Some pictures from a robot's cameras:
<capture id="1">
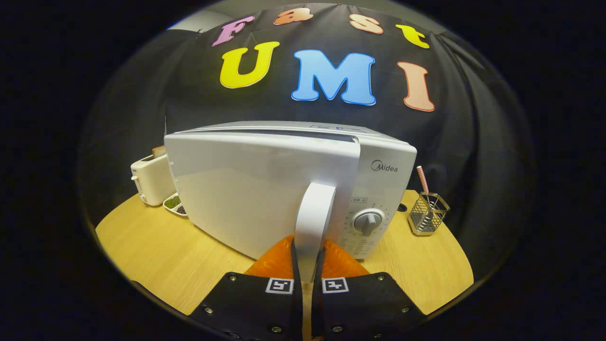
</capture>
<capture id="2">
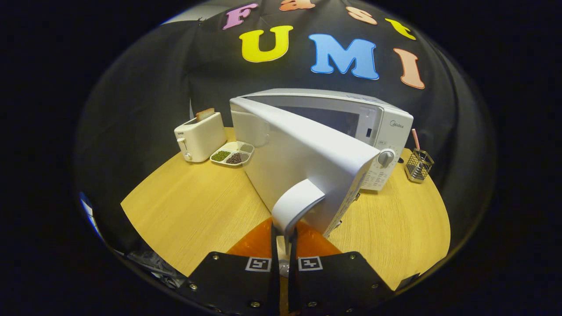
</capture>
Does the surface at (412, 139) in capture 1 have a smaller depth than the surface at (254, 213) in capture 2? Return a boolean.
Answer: False
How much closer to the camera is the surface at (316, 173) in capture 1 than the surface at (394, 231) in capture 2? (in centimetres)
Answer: 10.5
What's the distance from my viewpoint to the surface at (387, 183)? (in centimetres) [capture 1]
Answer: 15.6
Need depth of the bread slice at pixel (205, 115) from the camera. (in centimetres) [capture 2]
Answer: 49.3
